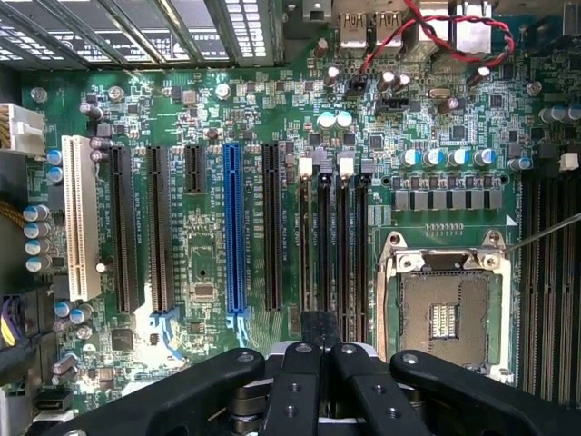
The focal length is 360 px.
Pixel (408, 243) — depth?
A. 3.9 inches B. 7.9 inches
B
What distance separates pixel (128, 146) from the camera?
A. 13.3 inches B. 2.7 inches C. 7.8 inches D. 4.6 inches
C
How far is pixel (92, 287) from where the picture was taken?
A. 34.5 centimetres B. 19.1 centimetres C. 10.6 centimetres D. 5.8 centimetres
B
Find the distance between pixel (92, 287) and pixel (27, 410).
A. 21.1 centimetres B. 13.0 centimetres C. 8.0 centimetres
C
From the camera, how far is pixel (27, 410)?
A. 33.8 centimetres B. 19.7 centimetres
B
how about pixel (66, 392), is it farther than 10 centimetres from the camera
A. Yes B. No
A
